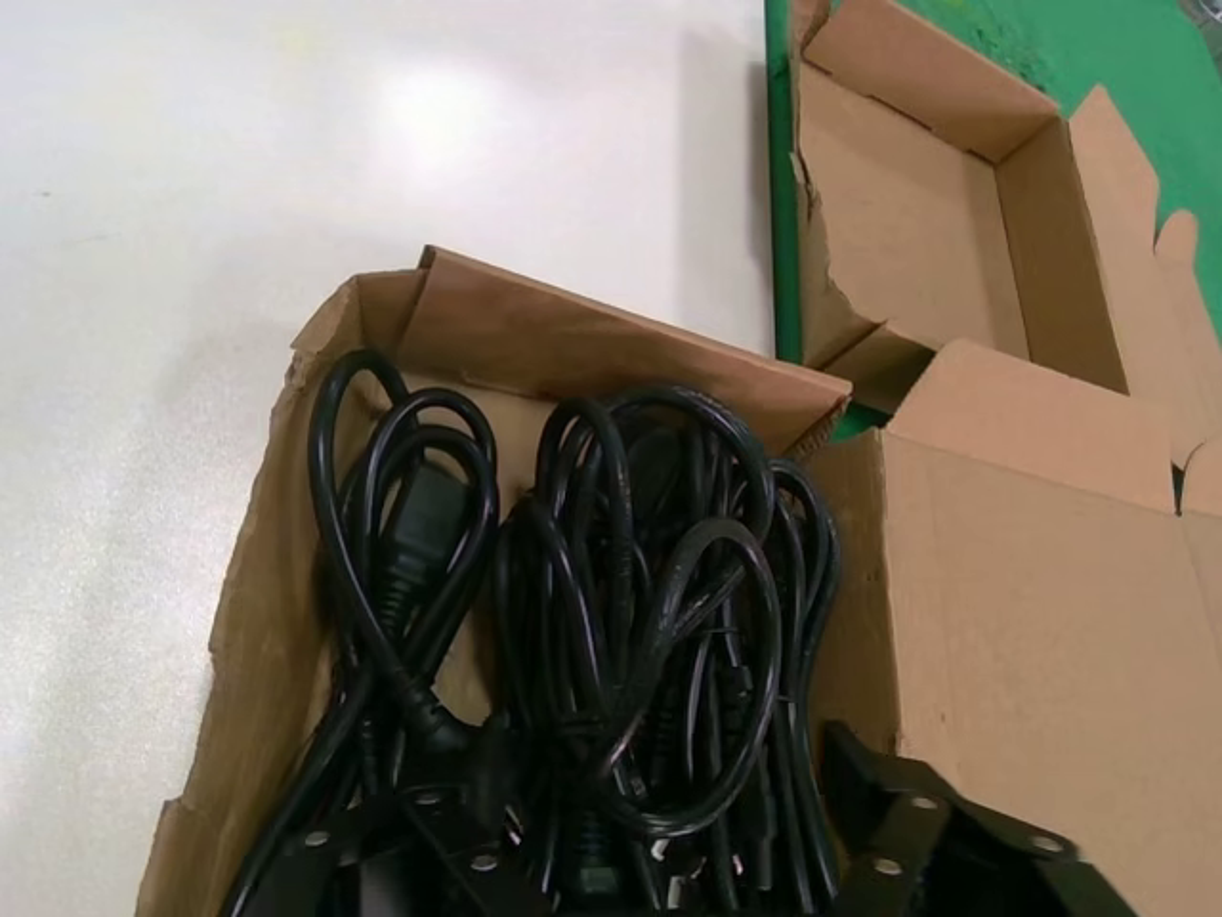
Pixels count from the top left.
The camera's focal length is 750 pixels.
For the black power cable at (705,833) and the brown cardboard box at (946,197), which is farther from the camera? brown cardboard box
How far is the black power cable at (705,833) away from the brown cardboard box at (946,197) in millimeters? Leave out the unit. 430
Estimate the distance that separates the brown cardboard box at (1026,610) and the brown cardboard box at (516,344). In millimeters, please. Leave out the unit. 228
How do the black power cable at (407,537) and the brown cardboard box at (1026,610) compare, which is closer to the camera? black power cable
